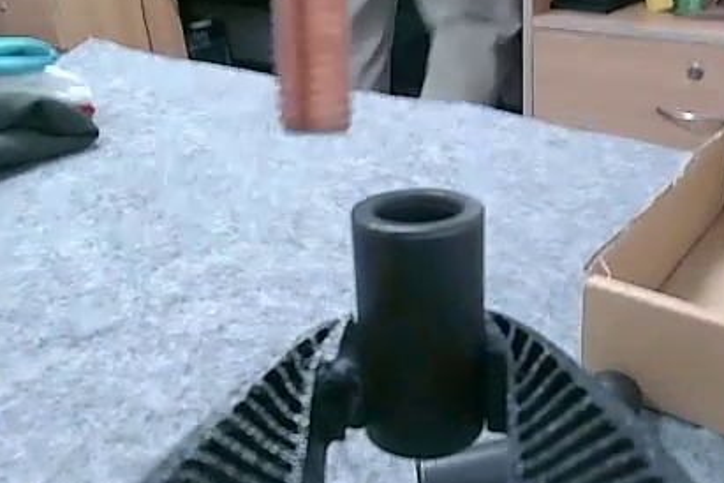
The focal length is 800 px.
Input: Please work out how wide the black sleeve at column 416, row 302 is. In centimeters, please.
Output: 1.9 cm
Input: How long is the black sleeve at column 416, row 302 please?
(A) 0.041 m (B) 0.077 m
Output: A
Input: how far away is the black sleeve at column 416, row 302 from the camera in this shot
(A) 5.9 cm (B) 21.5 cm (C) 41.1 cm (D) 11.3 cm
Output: D
